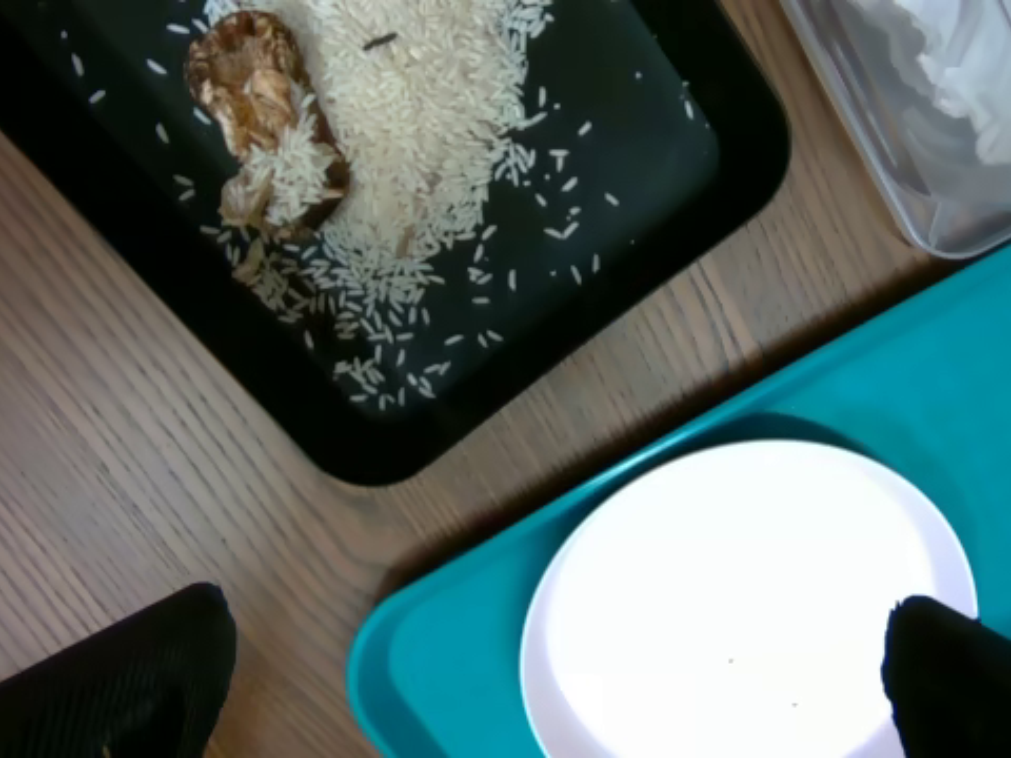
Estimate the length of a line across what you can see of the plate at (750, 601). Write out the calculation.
True size ≈ 18.9 cm
Opposite edges: (531, 599), (976, 599)
Apparent size = 976 − 531 = 445 px
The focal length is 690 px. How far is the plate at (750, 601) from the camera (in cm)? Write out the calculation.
Distance = focal length × true size ÷ apparent size = 690 × 18.9 ÷ 445 = 29.3 cm
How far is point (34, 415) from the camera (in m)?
0.25
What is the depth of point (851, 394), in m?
0.27
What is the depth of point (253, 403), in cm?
25.7
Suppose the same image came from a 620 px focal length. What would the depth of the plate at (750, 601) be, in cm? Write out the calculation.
Distance = focal length × true size ÷ apparent size = 620 × 18.9 ÷ 445 = 26.3 cm
